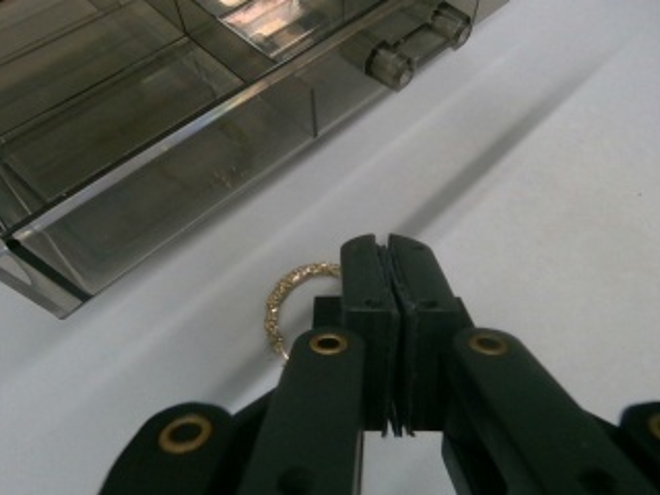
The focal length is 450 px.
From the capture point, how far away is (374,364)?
0.081 m

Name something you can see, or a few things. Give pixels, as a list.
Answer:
- small gold glittery ring (287, 306)

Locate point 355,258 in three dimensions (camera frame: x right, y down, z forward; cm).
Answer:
(0.6, 0.3, 10.0)

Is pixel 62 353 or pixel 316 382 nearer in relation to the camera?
pixel 316 382

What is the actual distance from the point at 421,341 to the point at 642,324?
134 millimetres

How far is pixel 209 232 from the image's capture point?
0.649ft

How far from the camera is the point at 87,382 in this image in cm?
16.7

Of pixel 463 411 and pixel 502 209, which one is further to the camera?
pixel 502 209

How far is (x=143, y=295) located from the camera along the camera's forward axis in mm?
184

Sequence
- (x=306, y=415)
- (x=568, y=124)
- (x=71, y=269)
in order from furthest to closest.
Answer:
(x=568, y=124)
(x=71, y=269)
(x=306, y=415)

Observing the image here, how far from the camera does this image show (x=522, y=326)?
168 millimetres

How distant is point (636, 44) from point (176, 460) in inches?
11.88

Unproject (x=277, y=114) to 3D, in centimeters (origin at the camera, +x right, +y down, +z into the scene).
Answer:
(-1.3, -3.2, 10.8)

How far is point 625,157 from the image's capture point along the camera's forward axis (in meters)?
0.205

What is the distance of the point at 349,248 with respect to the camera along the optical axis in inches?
4.27

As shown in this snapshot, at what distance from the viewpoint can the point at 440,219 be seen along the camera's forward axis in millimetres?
194

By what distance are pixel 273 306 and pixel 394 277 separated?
91 millimetres

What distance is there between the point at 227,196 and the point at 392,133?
12.6 centimetres
